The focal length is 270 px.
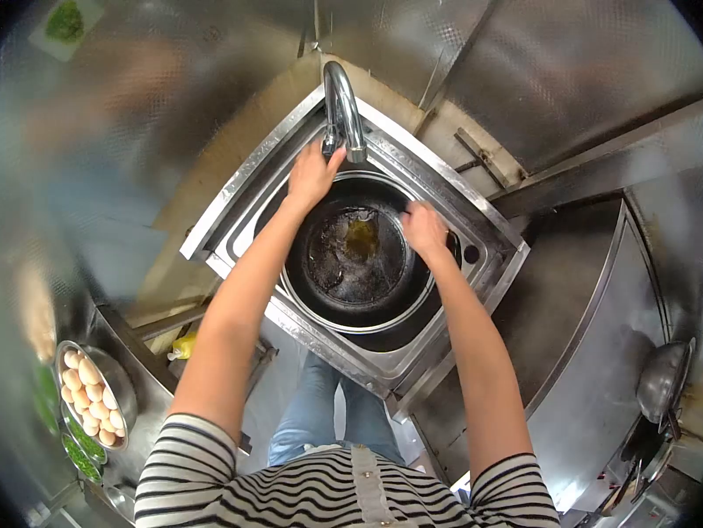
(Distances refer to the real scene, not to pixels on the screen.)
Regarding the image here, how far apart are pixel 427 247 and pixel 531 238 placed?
1.377 feet

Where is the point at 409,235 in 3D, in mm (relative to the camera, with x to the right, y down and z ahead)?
(96, -48, 441)

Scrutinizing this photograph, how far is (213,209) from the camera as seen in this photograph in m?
0.44

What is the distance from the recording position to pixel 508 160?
1.882 ft

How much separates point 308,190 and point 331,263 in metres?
0.29

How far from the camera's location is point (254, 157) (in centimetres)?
44.5

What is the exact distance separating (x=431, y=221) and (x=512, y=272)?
0.22 m

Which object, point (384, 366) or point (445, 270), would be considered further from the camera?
point (384, 366)

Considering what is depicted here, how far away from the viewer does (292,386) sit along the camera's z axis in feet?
3.88

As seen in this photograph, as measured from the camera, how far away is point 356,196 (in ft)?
2.17

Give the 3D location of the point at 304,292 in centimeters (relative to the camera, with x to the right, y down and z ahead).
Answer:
(-11.4, 6.8, 64.9)

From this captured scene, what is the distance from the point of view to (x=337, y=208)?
669 mm

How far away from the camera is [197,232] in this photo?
44.0cm

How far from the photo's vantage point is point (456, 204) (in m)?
0.55

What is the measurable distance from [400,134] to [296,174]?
0.705 feet

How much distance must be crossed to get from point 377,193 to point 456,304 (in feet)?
1.26

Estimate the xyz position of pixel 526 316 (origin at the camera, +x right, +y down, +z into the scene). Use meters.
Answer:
(0.386, 0.116, 0.498)

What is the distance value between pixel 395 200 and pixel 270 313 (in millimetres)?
390

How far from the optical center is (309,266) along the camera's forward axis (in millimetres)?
655
